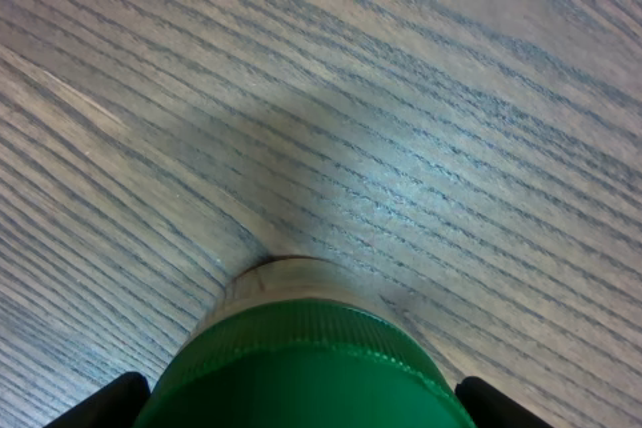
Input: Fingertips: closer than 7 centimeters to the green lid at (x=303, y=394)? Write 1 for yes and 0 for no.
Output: 1
